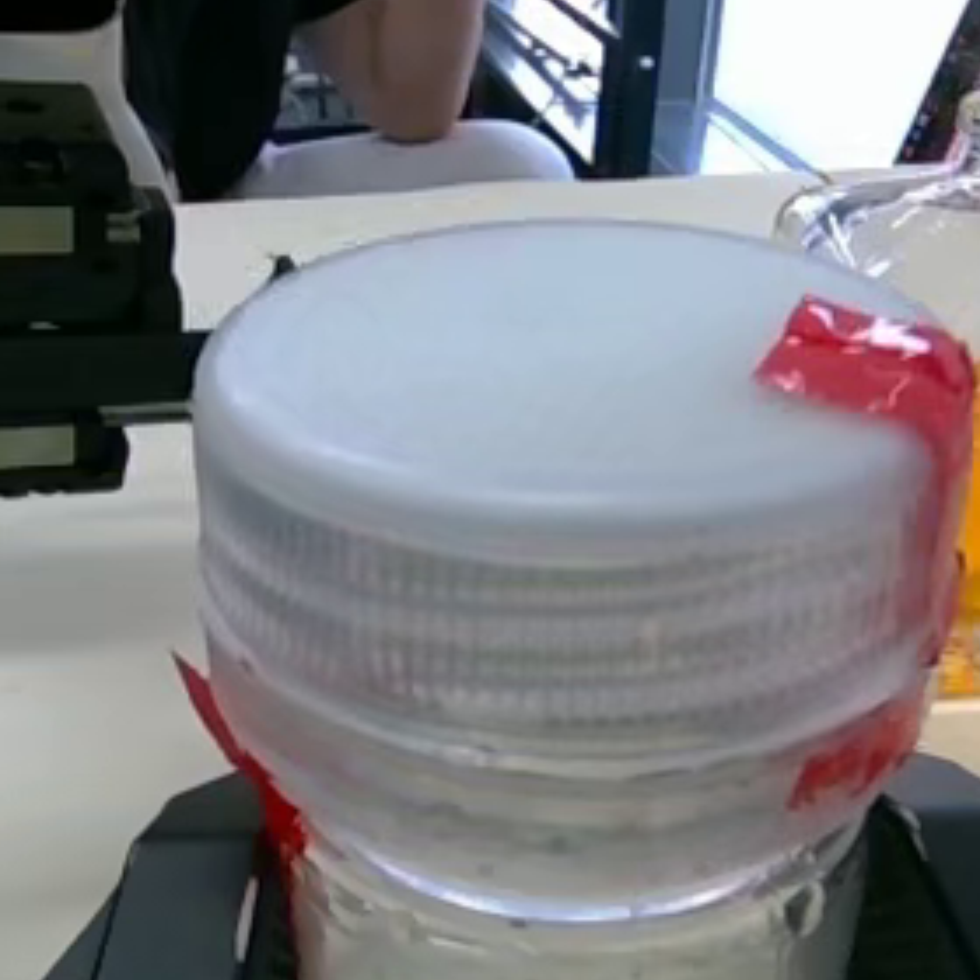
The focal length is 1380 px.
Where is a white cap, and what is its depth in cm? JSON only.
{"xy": [526, 537], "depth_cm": 5.7}
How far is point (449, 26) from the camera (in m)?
1.107
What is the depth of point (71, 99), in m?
0.199
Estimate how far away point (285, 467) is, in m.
0.060
